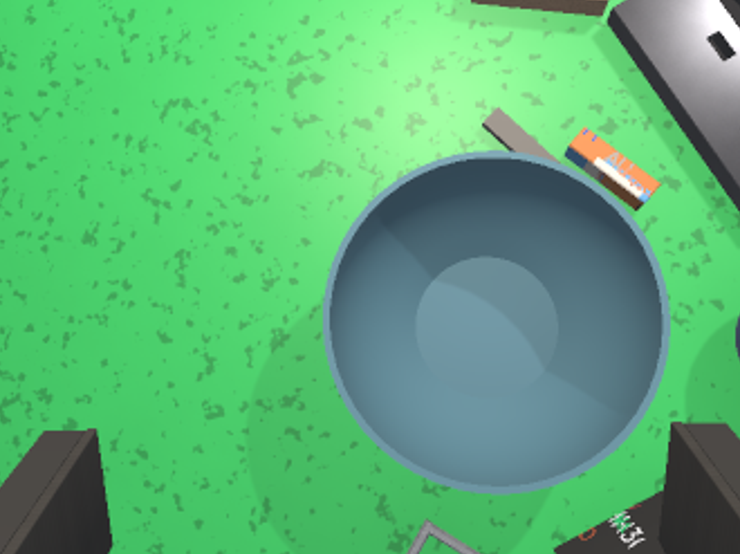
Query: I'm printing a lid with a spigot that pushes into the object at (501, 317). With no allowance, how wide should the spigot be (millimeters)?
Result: 147
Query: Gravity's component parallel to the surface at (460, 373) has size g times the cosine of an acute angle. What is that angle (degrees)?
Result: 90
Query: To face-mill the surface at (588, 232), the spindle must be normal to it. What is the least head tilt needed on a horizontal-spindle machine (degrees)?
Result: 24
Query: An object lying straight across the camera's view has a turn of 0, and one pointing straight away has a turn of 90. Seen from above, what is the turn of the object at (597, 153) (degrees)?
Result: 41
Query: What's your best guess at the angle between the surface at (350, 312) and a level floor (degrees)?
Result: 71
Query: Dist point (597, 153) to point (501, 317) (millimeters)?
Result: 101
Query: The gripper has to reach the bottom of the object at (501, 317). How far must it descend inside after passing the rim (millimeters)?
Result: 72
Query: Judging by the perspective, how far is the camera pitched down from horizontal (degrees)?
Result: 81
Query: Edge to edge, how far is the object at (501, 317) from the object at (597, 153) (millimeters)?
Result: 40
